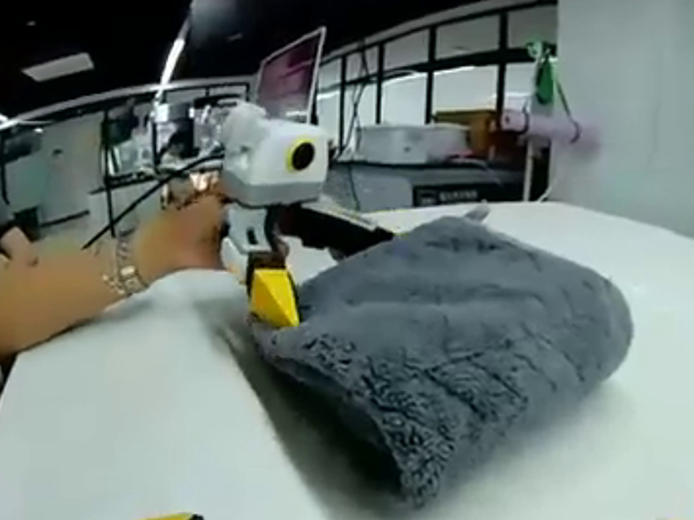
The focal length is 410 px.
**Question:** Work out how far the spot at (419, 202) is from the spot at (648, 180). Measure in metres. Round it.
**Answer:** 1.4

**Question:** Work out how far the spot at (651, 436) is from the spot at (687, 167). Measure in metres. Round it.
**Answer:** 2.5

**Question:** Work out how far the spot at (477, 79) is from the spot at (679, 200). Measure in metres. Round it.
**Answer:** 2.3

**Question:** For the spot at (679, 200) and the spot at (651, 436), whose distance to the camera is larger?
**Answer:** spot at (679, 200)

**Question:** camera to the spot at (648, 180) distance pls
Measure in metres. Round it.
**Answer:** 2.0

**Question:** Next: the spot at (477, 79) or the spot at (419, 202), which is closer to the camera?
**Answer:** spot at (419, 202)

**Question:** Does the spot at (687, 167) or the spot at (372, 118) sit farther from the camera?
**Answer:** spot at (372, 118)

